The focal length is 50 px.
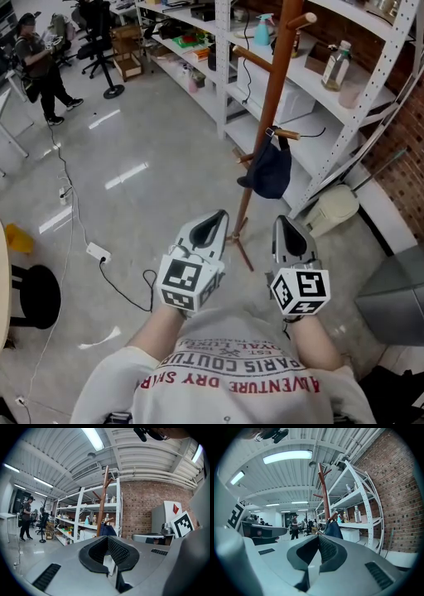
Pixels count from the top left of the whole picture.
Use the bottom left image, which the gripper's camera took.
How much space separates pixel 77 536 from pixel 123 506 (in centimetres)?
145.4

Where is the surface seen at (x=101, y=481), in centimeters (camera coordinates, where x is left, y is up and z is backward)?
(17.7, 112.2, -167.9)

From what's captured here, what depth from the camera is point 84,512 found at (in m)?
1.840

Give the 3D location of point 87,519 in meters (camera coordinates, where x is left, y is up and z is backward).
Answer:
(0.419, -0.182, -1.036)

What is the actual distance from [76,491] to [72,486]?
1.906ft

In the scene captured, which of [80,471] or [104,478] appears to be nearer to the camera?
[104,478]

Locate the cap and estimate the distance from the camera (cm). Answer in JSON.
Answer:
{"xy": [107, 529], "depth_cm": 29.2}

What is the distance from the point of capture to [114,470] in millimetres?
1219

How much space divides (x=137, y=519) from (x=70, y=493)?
3595 mm

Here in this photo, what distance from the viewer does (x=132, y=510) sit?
1.278 m

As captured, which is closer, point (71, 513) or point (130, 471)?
point (130, 471)

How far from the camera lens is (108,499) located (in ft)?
4.938

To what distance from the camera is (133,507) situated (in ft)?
4.202

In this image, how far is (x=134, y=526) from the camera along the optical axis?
46.41 inches

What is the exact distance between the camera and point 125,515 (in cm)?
132.6

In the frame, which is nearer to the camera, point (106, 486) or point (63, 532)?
point (106, 486)

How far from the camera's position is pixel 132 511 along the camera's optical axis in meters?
1.275

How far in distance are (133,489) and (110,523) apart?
129.8cm
